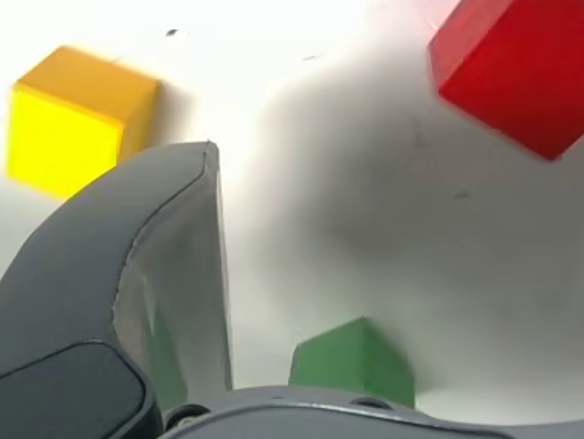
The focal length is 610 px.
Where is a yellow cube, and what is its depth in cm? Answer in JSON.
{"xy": [82, 109], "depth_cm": 20.0}
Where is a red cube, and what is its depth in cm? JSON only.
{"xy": [533, 56], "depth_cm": 15.6}
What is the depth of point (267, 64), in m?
0.217
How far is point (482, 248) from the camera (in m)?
0.237
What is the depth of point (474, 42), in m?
0.160
